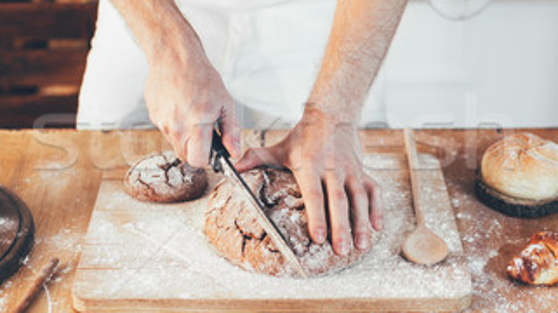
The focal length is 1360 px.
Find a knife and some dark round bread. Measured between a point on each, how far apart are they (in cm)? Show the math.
Knife: at (254, 202), depth ≈ 143.2 cm
Dark round bread: at (252, 237), depth ≈ 143.0 cm
Difference across the image ≈ 3.6 cm
Depth difference = 143.2 − 143.0 = 0.2 cm
Straight-line distance = √(difference across the image² + depth difference²) = √(3.6² + 0.2²) = 3.6 cm
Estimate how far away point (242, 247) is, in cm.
142.8
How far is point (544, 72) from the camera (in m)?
2.751
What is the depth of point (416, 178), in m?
1.583
